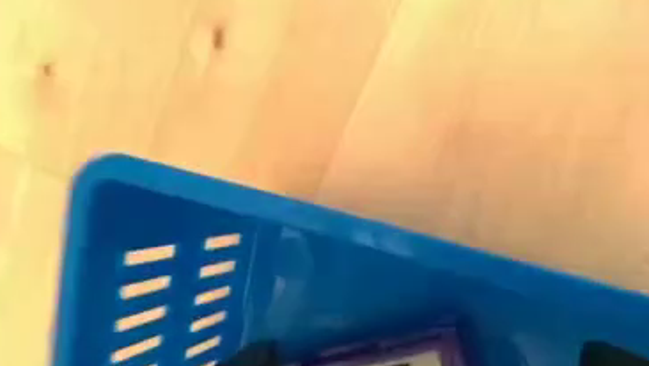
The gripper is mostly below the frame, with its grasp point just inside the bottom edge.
Which way must you shift to be aligned with the basket at (x=211, y=265): left or right?
(A) right
(B) left
(B)
vertical offset of the basket at (x=211, y=265) from the tool axis in the gripper frame? Report lengths in metres.
Up 0.002 m
what is distance of the basket at (x=211, y=265) to the camera
(A) 0.152 m
(B) 0.315 m
(A)
